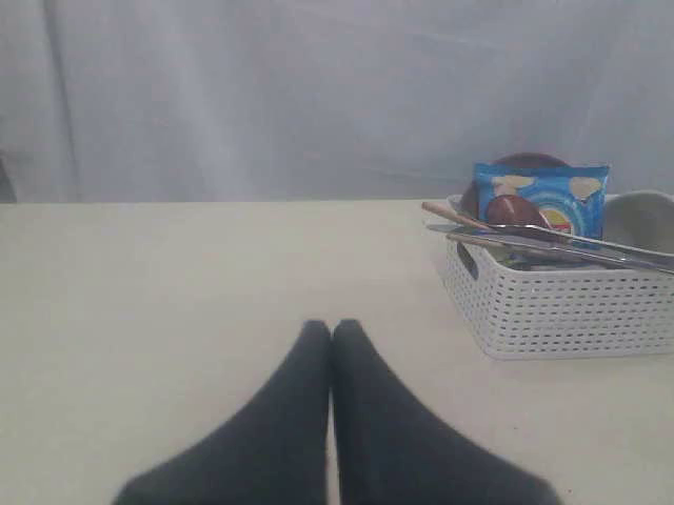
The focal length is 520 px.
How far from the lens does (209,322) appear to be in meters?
0.47

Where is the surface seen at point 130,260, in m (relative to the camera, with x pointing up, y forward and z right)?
(-0.034, 0.568, -0.223)

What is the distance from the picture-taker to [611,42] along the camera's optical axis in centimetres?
73.8

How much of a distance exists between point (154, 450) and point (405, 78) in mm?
586

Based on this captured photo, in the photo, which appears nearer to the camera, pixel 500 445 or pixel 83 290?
pixel 500 445

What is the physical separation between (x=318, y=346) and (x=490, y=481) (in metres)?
0.05

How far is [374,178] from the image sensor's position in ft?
2.71

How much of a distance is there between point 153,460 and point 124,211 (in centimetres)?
40.7

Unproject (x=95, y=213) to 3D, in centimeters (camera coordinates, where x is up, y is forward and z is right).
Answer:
(2.1, 66.8, -30.7)

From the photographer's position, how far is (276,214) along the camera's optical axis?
0.69 metres

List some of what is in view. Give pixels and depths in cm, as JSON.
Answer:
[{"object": "pale curtain", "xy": [317, 95], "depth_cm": 75.0}, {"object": "basket", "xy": [569, 305], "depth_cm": 41.4}]

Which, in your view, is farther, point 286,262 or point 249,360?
point 286,262

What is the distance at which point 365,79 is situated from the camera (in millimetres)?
745

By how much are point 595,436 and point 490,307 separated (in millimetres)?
114

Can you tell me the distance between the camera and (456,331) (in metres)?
0.48

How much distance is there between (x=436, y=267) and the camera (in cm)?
58.2

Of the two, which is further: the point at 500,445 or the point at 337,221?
the point at 337,221

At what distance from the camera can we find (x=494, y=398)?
40.5 centimetres
